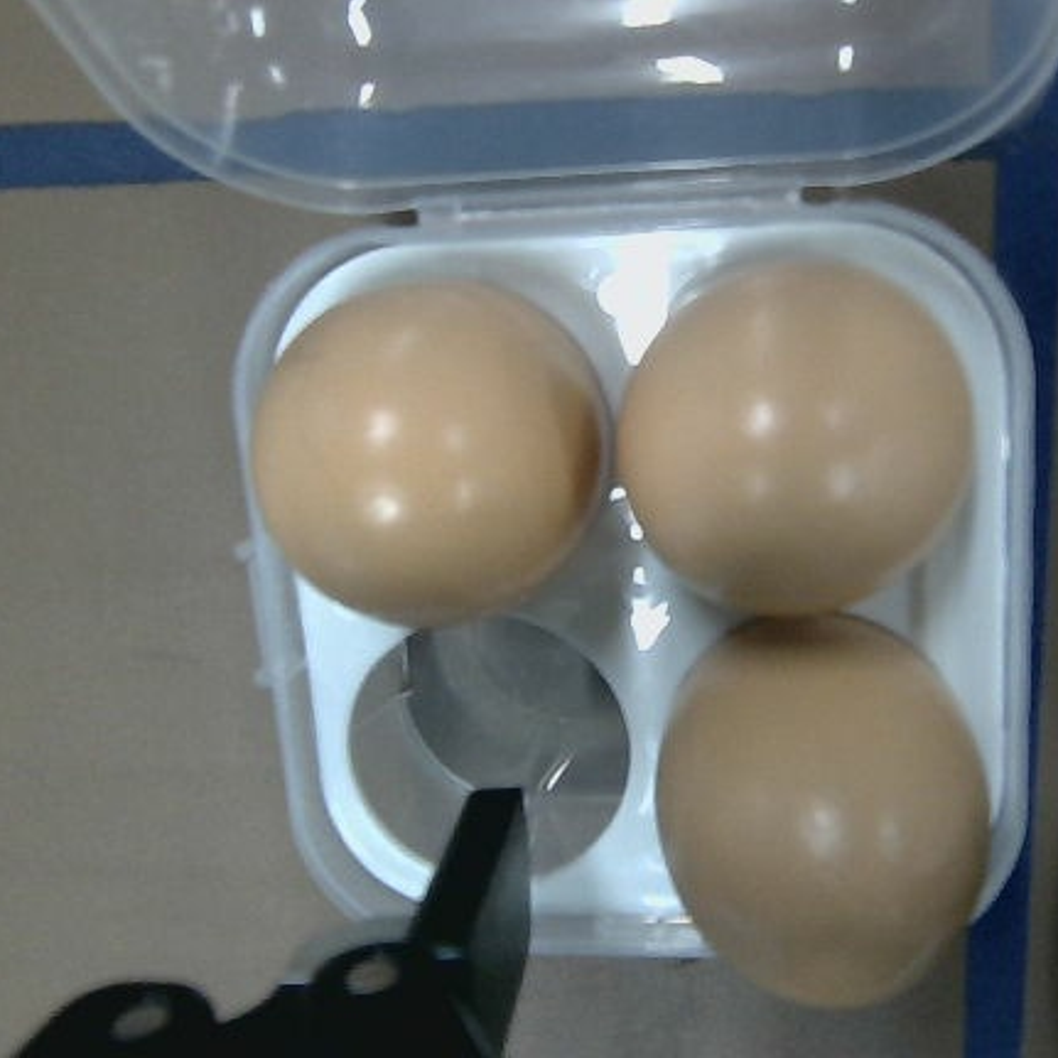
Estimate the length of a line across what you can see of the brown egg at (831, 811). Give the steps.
Actual size ~ 4.0 cm
Endpoints: (660, 825), (986, 800)
Size in pixels = sqrt((986 - 660)**2 + (825 - 800)**2) = 327 px
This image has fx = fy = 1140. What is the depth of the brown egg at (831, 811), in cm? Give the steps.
Distance = focal length * actual size / size in pixels = 1140 * 4.0 / 327 = 13.9 cm
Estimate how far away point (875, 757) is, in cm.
13.1
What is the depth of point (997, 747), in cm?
15.8
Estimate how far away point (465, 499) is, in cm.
12.4
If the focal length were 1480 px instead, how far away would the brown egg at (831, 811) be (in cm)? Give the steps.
Distance = focal length * actual size / size in pixels = 1480 * 4.0 / 327 = 18.1 cm
